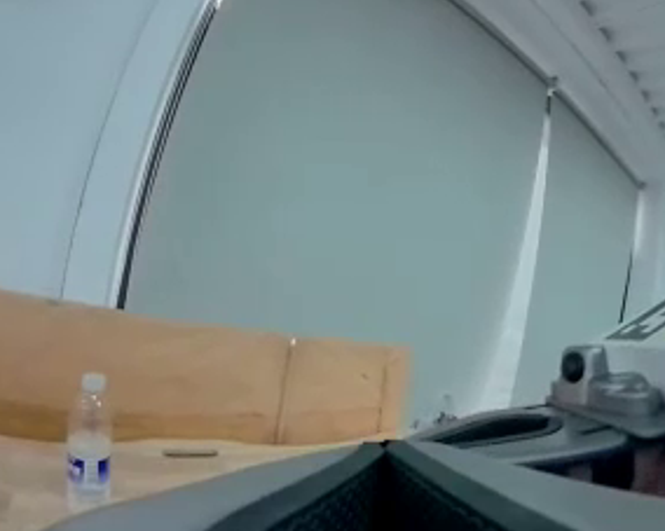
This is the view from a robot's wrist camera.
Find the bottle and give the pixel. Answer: (87, 440)
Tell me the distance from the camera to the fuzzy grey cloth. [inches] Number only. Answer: not in view
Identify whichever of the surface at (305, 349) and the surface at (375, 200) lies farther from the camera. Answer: surface at (375, 200)
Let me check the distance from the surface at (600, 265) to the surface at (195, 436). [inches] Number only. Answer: 106.5
